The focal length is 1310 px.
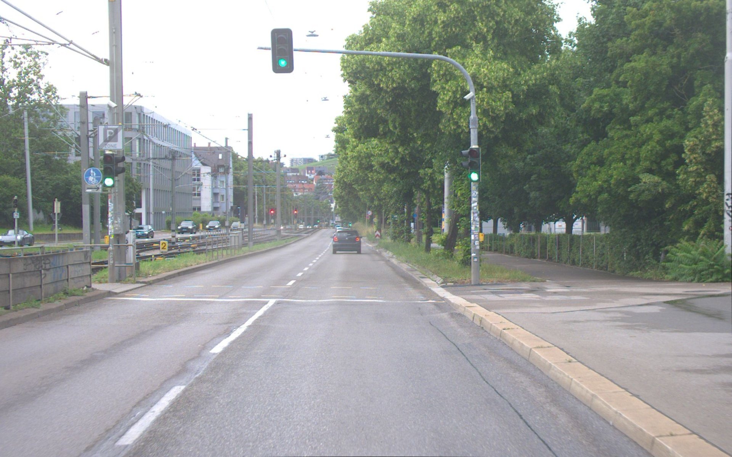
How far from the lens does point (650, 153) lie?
32.2m

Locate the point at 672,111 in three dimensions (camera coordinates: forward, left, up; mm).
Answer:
(32292, -7634, 2777)

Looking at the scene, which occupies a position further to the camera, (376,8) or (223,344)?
(376,8)

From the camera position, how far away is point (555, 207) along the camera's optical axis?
56.9 m

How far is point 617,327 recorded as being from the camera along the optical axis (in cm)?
1664

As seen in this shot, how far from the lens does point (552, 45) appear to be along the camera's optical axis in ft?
127

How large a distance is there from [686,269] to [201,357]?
19.0 meters

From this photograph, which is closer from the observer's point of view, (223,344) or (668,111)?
(223,344)

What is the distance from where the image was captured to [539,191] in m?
59.9

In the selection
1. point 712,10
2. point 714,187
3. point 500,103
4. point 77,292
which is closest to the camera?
point 77,292

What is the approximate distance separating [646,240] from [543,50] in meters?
6.99

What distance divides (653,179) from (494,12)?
8010mm

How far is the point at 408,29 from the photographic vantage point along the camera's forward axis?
37.6 meters

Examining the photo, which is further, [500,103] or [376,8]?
[376,8]

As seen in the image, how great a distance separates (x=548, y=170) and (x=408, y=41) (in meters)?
14.7

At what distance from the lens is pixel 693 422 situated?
8876 millimetres

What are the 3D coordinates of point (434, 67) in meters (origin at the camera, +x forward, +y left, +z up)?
(37.66, -2.04, 4.48)

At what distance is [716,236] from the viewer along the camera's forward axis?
99.8ft

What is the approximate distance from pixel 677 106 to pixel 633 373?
850 inches

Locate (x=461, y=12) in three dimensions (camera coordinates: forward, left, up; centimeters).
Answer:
(3632, -271, 584)

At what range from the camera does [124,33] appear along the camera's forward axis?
3174cm

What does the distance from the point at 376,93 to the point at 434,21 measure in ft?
8.84

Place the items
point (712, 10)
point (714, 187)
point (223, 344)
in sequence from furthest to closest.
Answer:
1. point (712, 10)
2. point (714, 187)
3. point (223, 344)
